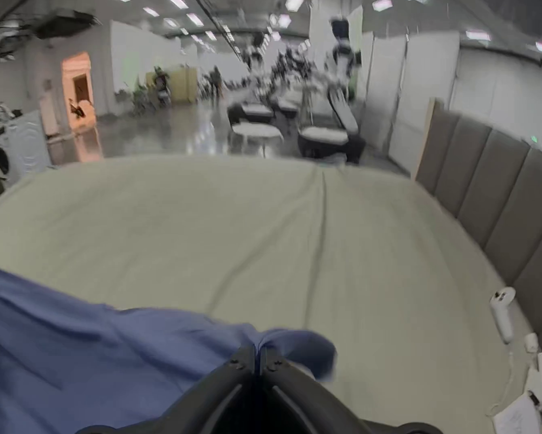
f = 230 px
(1) Given the spot at (319,73) and the spot at (389,140), return the one closer to the camera.
Solution: The spot at (319,73).
(2) Is the spot at (74,129) more in the foreground than the spot at (386,77)?
Solution: No.
(3) depth of the spot at (438,123)
Answer in metres.
Solution: 0.7 metres.
(4) I'd like to know the distance between the spot at (322,135) and the spot at (207,267). Answer in metres.
Solution: 2.1 metres.
(5) What is the distance between the camera and the spot at (207,267), in metres?
Solution: 0.4 metres.
(6) The spot at (438,123) is how far from the spot at (319,73), in metres?
Solution: 1.5 metres.
(7) What's the camera depth reading for the spot at (322,135), in metres?
Solution: 2.2 metres.
